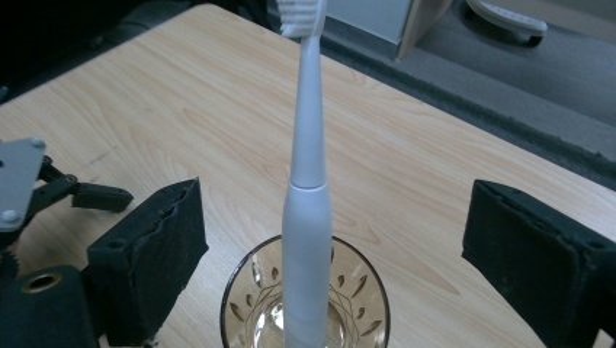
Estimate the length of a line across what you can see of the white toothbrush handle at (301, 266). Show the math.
Real span ≈ 2.1 cm
Edge pixels: (284, 266), (329, 266)
Span in pixels = 329 − 284 = 45 px
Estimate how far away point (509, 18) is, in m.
1.405
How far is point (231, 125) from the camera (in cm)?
34.0
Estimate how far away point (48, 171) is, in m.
0.244
